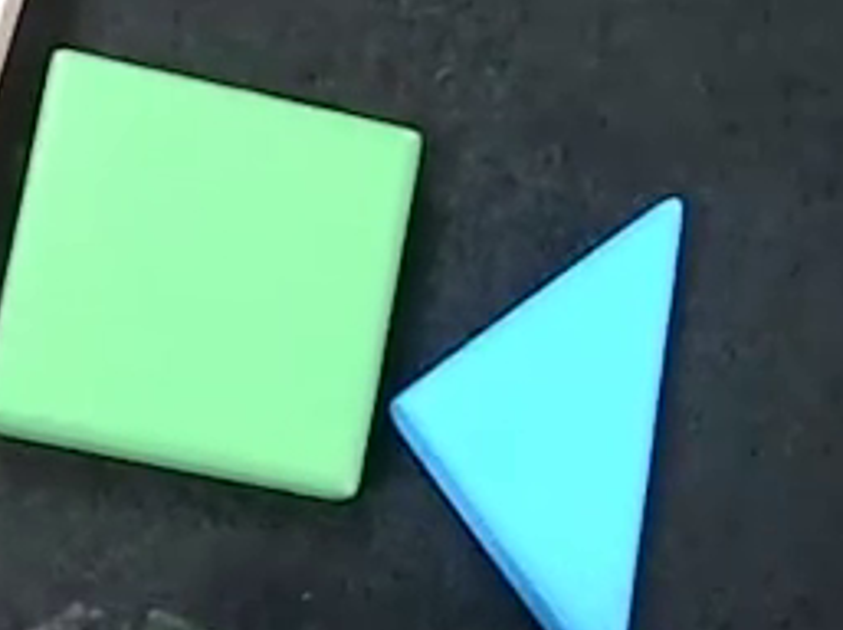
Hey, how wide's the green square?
3.6 centimetres, roughly.
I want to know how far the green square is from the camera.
Roughly 14.3 centimetres.
